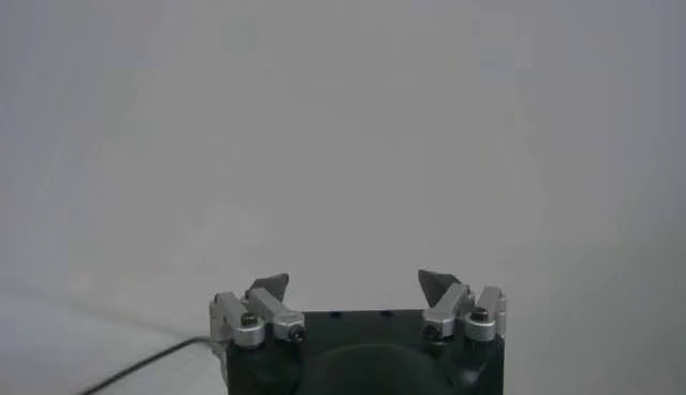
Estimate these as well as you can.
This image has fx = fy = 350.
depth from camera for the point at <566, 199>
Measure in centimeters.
roughly 38.0 cm

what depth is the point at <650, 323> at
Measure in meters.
roughly 0.401 m

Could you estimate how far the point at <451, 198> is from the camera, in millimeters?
roughly 398 mm

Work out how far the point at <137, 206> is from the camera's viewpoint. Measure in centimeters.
roughly 46.8 cm

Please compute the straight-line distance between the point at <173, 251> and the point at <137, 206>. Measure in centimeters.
roughly 7.5 cm

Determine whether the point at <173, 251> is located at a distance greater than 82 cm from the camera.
no

